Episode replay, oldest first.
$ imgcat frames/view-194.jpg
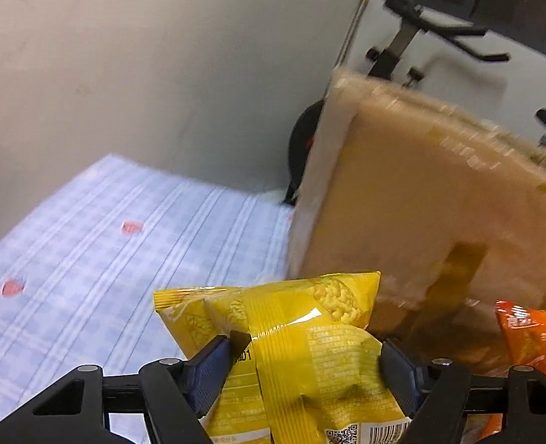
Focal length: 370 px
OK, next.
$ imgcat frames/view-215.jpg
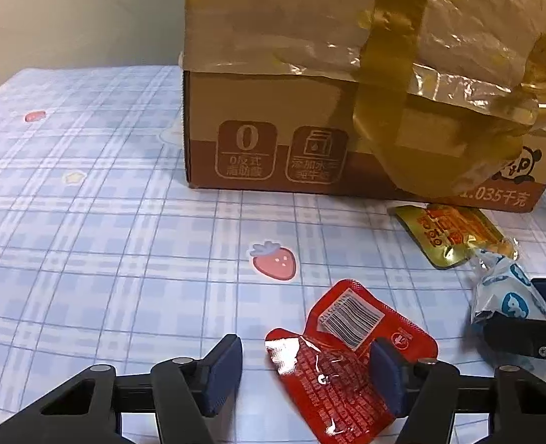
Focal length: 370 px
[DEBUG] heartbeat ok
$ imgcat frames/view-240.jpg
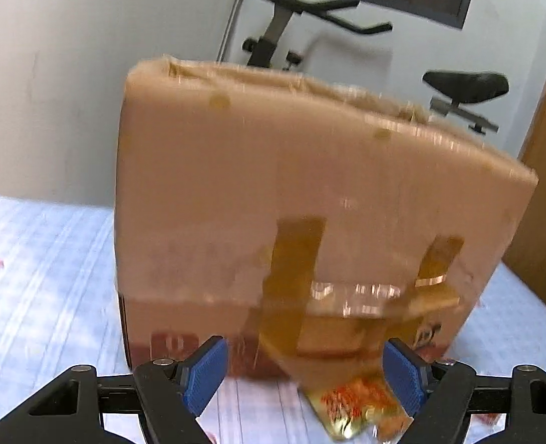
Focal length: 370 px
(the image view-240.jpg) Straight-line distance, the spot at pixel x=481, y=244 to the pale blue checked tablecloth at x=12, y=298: 43.4 cm.
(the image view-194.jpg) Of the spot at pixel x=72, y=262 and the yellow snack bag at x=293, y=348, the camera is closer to the yellow snack bag at x=293, y=348.
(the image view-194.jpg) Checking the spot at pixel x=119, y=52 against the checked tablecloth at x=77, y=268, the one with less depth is the checked tablecloth at x=77, y=268.
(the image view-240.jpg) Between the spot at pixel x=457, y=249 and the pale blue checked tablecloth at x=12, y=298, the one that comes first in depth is the spot at pixel x=457, y=249.
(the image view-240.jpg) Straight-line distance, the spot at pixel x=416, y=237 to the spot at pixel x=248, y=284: 11.6 cm.
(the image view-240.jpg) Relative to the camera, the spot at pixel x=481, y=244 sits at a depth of 25.3 cm.
